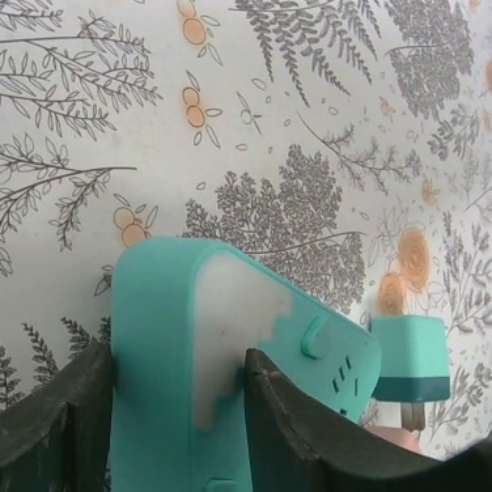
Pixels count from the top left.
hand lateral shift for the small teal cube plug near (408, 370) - right by 12 cm
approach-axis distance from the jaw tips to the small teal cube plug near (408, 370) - 5 cm
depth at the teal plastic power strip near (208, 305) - 13 cm
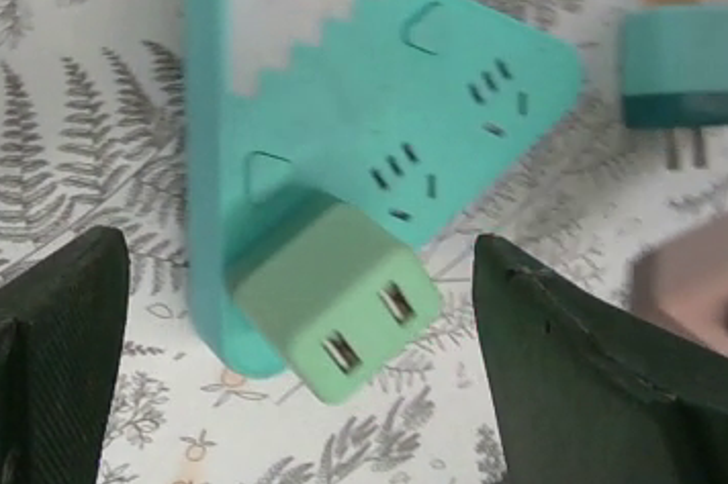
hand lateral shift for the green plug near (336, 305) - right by 1 cm
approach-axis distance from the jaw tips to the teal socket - 9 cm
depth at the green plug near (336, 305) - 19 cm
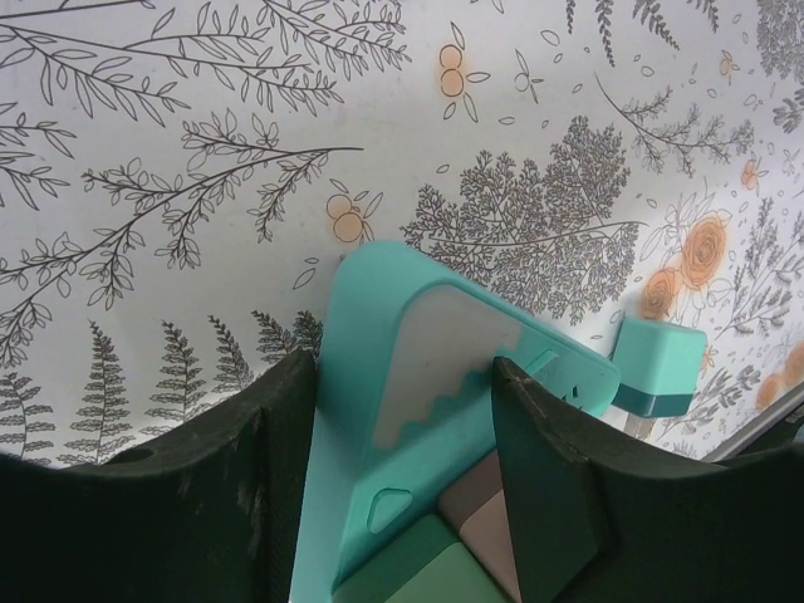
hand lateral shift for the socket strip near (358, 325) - left by 1 cm
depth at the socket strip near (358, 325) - 13 cm
